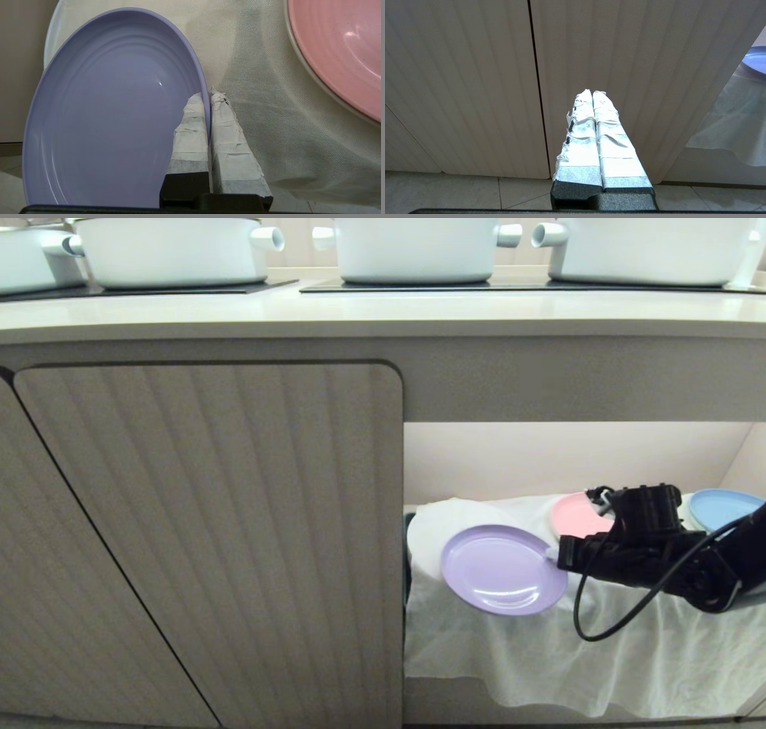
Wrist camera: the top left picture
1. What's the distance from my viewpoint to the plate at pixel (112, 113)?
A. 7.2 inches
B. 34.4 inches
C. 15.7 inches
A. 7.2 inches
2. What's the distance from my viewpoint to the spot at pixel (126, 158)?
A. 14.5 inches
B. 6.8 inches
B. 6.8 inches
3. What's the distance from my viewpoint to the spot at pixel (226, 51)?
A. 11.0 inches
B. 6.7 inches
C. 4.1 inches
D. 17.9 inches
B. 6.7 inches
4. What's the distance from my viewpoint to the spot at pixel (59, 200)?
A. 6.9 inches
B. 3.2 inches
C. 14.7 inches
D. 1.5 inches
A. 6.9 inches
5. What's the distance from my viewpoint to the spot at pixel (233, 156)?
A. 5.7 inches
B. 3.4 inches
B. 3.4 inches
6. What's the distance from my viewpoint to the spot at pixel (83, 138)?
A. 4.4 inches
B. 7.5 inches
B. 7.5 inches
